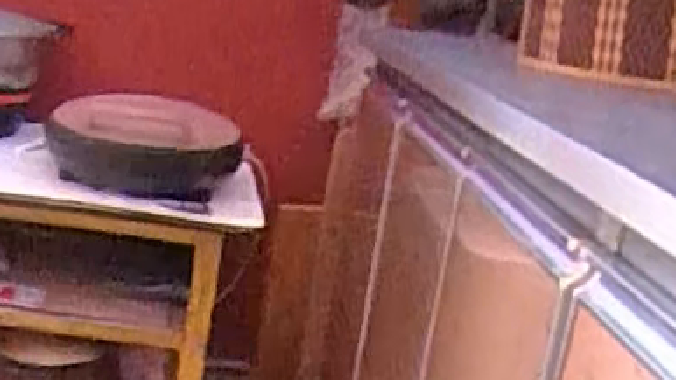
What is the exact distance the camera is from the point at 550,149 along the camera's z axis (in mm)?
856

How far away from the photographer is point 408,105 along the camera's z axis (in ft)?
4.72

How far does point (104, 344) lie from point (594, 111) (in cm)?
88.7

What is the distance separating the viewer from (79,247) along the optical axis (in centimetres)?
167.0

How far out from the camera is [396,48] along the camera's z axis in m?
1.63

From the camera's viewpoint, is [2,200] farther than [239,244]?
No

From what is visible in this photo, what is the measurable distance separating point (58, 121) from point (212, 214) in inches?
13.17

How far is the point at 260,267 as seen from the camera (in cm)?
216.1

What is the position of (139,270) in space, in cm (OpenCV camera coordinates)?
(-33.8, 13.8, 170.3)

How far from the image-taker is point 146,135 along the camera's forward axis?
1.66 meters

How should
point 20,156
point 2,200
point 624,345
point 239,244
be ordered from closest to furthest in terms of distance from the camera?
point 624,345, point 2,200, point 20,156, point 239,244

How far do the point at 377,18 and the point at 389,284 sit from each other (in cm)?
65.7

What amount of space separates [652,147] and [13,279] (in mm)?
1037

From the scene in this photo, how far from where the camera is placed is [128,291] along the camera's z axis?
1716mm

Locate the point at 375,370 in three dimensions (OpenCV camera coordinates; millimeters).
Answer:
(67, 336, 1925)

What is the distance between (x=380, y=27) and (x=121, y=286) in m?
0.94

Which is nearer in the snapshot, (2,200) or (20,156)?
(2,200)

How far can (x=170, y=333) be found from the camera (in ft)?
5.53

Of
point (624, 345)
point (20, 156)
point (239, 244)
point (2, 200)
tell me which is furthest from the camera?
point (239, 244)

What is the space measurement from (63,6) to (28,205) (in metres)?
0.96

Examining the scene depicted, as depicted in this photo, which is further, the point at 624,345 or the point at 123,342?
the point at 123,342

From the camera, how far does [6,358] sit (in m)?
1.77

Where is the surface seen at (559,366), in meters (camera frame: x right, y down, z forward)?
(0.158, 0.128, 0.767)
